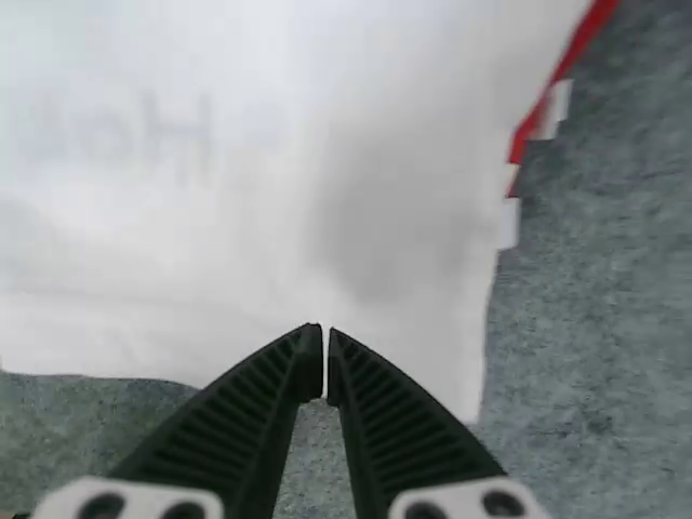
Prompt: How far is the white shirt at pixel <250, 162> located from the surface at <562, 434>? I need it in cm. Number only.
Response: 20.7

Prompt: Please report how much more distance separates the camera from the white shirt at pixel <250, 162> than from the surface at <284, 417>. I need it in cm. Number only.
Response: 8.6

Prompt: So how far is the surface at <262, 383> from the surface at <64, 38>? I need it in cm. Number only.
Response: 15.7

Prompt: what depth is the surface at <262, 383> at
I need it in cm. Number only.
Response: 10.5

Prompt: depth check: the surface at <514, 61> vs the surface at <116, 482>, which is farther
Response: surface at <514, 61>

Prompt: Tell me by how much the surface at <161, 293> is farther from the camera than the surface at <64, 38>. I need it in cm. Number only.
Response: 3.9

